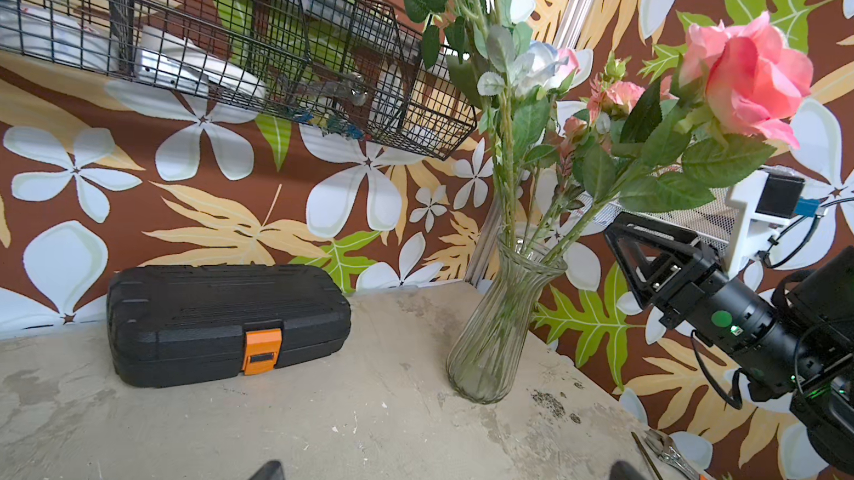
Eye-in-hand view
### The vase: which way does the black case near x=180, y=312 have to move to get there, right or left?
right

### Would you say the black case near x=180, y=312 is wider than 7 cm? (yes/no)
yes

